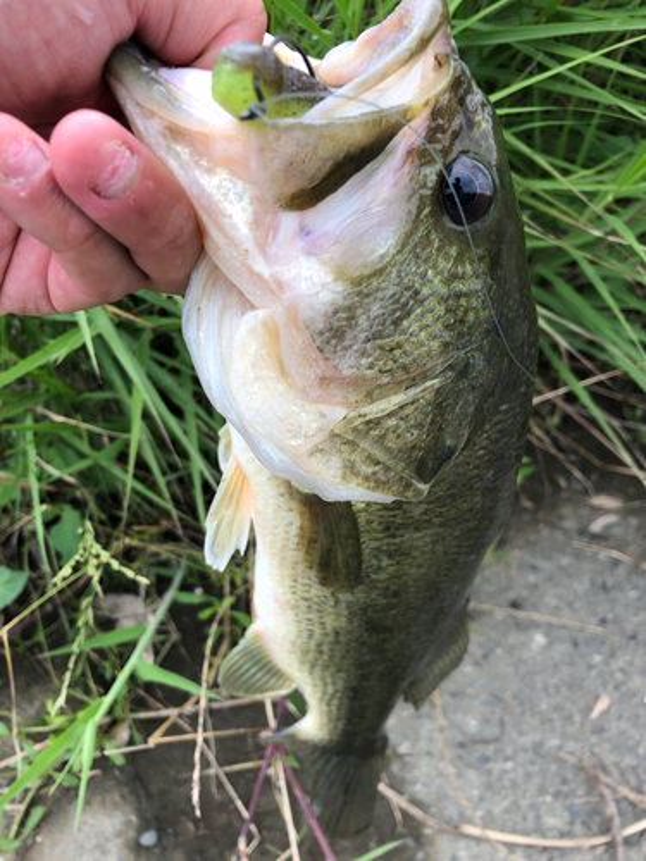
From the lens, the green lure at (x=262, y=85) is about 19.2 cm away.
